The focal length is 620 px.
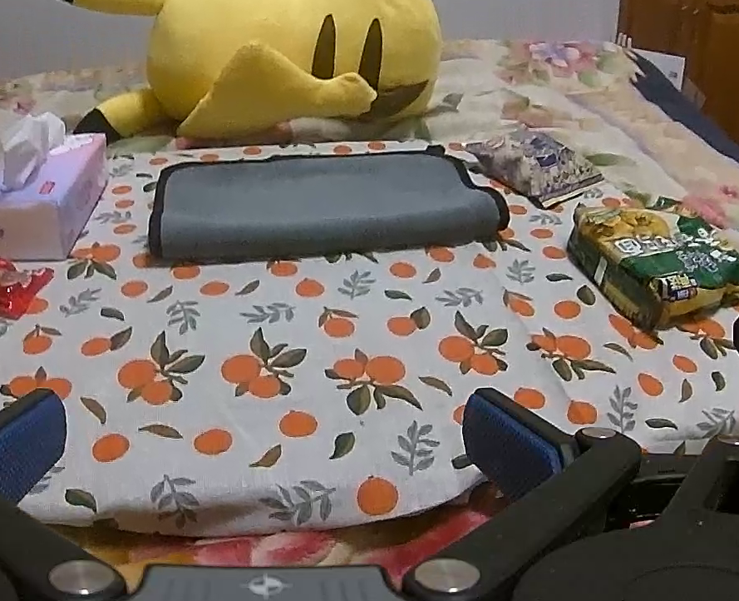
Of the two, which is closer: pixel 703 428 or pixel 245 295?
pixel 703 428

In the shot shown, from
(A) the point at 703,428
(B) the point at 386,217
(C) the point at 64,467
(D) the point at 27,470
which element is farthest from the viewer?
(B) the point at 386,217

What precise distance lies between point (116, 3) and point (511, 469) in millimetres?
741

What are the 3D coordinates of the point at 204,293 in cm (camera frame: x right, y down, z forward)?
(-12.0, -0.5, 43.9)

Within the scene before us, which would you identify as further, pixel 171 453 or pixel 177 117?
pixel 177 117

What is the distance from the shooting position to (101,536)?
284 mm

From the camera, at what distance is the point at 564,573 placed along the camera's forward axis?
2.52 inches

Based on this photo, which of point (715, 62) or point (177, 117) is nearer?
point (177, 117)

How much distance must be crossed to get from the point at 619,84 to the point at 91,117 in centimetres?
89.4

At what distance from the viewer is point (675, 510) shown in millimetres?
75

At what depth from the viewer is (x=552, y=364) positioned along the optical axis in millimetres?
393

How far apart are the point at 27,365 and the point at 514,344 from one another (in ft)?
1.06

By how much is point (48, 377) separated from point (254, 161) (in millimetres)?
344

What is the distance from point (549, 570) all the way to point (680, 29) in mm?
1962

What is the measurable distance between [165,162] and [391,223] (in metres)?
0.28

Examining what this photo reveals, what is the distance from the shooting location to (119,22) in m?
1.57

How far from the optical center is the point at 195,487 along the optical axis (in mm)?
291

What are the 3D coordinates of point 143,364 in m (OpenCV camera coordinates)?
(-0.141, 0.042, 0.370)

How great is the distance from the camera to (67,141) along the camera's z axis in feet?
1.73

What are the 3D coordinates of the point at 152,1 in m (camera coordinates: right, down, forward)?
(-0.260, -0.370, 0.667)

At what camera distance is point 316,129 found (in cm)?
76.5

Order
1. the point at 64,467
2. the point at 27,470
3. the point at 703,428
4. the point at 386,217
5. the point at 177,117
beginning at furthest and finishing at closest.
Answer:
1. the point at 177,117
2. the point at 386,217
3. the point at 703,428
4. the point at 64,467
5. the point at 27,470

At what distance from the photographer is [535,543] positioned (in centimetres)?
7.2
